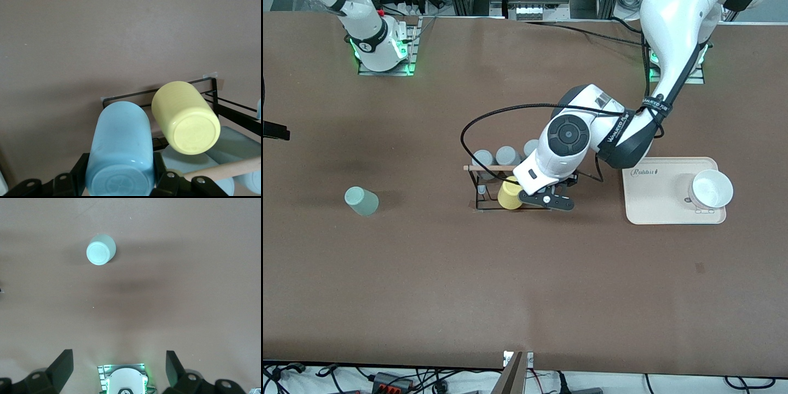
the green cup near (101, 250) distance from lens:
37.1 centimetres.
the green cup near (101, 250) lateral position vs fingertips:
5.8 centimetres left.
